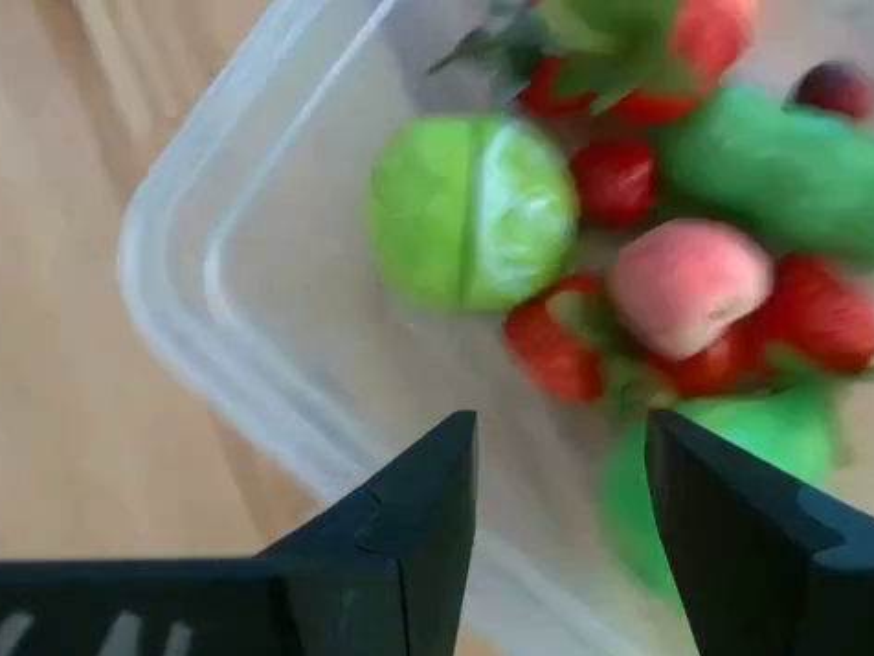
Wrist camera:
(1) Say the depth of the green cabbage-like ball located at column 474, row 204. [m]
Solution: Approx. 0.131 metres
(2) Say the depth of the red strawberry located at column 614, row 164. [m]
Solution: Approx. 0.144 metres
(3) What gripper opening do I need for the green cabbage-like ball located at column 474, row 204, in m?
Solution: Approx. 0.047 metres
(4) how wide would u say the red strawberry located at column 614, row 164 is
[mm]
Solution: Approx. 20 millimetres
